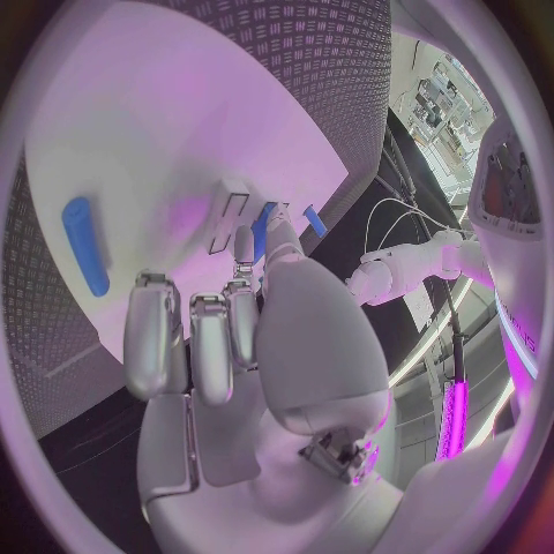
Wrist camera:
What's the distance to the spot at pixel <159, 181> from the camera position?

around 0.067 m

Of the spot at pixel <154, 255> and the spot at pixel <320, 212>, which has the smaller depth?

the spot at pixel <154, 255>

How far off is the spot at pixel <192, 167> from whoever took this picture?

around 0.076 m

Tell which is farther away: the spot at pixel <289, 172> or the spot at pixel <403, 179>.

the spot at pixel <403, 179>

